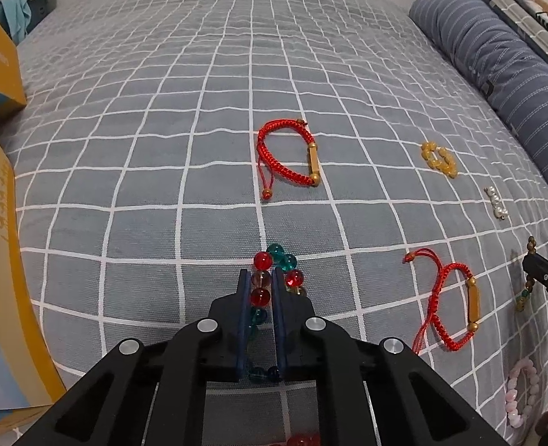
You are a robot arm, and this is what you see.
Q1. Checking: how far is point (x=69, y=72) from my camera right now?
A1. About 25.2 cm

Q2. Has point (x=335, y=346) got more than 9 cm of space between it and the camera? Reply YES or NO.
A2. NO

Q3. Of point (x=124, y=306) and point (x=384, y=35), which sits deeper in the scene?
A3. Point (x=384, y=35)

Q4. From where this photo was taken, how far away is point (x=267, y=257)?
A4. About 13.9 cm

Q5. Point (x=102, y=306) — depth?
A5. About 11.5 cm

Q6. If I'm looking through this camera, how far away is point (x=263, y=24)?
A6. About 38.6 cm

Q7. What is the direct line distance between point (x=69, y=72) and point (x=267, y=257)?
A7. About 43.7 cm

